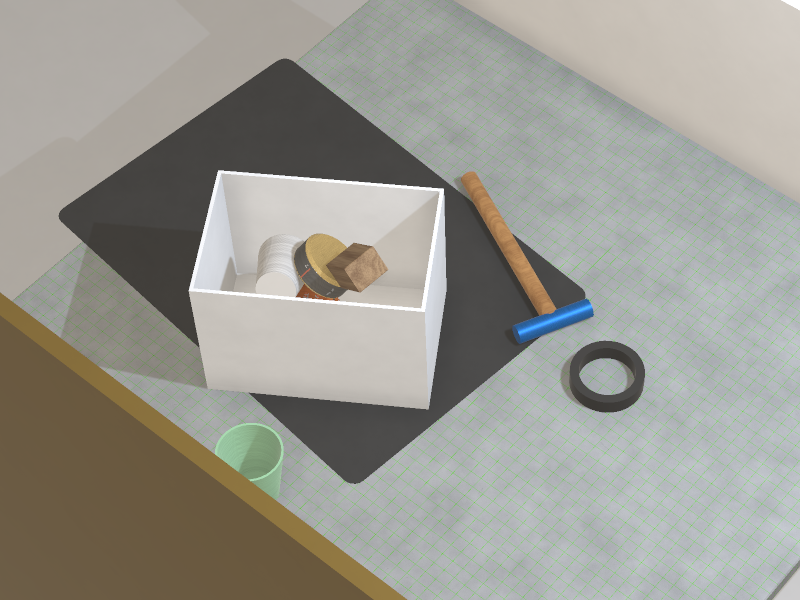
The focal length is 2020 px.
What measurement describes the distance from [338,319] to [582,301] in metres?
0.39

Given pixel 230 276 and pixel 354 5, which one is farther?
pixel 354 5

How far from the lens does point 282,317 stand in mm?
2558

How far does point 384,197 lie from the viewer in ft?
8.69

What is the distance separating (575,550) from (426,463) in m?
0.23

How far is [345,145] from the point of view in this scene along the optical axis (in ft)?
9.73

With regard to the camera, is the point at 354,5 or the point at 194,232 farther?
the point at 354,5

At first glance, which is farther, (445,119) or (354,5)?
(354,5)

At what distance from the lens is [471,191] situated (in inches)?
113.32

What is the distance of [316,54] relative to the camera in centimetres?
307.7

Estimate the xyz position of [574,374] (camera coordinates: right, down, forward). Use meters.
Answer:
(0.232, 0.099, 2.681)

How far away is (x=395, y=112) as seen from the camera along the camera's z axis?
9.848 ft

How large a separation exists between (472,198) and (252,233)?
1.099 ft

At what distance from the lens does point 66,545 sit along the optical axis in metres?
2.47

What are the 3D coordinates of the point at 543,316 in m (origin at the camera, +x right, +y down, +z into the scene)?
(0.195, 0.022, 2.737)

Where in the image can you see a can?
[316,263]

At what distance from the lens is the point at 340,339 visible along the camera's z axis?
258.0cm

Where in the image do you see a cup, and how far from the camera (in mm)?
(278, 266), 2624 mm

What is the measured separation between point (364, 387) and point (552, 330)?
27.6cm
